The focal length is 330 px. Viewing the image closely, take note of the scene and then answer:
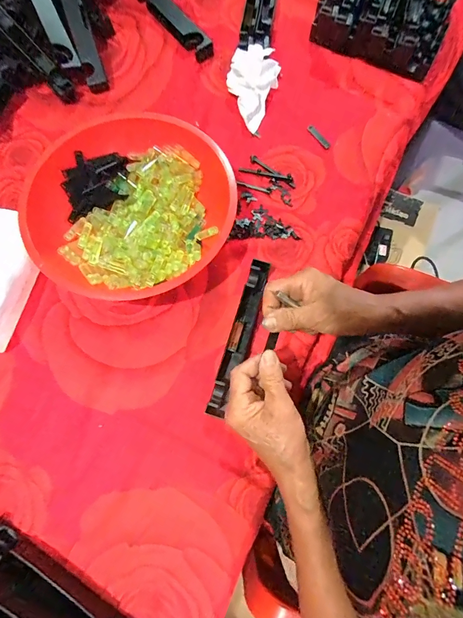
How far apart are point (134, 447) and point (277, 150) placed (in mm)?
451

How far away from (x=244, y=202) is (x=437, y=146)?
60.0 cm

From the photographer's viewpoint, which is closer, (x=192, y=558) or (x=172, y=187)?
(x=192, y=558)

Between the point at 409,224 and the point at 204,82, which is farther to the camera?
the point at 409,224

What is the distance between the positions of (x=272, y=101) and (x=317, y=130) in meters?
0.088

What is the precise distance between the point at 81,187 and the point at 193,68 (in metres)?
0.294

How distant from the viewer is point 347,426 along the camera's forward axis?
12.69 inches

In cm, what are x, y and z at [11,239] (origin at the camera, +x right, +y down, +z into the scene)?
(-26.3, -8.2, 39.5)

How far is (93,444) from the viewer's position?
0.374 m

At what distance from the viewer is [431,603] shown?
0.169 metres

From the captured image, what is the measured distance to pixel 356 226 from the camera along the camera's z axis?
0.460 m

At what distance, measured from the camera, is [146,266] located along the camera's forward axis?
0.397 m

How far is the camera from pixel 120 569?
34.0 cm

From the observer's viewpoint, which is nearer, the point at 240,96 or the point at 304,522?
the point at 304,522

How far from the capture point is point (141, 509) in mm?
355

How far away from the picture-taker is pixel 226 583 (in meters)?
0.337

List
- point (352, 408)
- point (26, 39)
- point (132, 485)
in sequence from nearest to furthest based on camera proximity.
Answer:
point (352, 408)
point (132, 485)
point (26, 39)

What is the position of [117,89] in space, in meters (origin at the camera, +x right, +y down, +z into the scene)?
(-0.185, -0.356, 0.537)

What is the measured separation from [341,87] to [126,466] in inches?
24.50

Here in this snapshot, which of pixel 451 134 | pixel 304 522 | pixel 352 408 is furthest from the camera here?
pixel 451 134

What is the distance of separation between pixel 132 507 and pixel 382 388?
0.942 feet

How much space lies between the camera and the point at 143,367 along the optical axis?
39.6 cm

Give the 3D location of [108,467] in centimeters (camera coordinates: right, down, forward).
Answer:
(-13.6, 17.6, 36.7)
